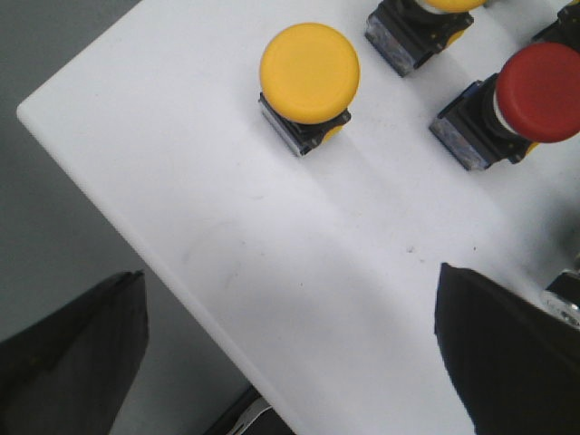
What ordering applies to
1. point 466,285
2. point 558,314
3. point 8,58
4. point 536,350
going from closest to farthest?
point 536,350 < point 466,285 < point 558,314 < point 8,58

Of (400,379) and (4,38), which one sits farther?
(4,38)

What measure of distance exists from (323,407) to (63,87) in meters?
0.22

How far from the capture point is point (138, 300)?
10.2 cm

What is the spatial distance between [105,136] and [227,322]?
0.12m

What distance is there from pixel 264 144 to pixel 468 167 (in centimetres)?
10.9

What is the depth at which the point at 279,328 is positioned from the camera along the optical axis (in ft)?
0.76

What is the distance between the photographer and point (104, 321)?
0.281 feet

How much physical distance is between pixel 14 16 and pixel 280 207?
42.76 inches

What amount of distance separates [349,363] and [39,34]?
3.574 ft

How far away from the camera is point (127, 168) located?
237 mm

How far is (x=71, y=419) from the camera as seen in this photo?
0.246ft

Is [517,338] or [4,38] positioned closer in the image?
[517,338]

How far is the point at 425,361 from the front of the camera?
0.762 ft

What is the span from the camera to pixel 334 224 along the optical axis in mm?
237

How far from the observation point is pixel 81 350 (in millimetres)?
77

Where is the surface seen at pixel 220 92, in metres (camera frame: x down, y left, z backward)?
(-0.057, 0.038, -0.241)

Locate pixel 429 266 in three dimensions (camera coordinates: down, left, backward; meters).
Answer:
(0.037, -0.073, -0.236)

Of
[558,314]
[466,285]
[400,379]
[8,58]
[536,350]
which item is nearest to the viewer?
[536,350]

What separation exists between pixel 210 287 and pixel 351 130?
0.11 m

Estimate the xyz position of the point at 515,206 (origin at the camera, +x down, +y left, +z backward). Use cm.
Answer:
(0.5, -12.0, -24.0)

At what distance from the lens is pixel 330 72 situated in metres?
0.17

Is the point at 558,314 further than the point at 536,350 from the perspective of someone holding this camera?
Yes
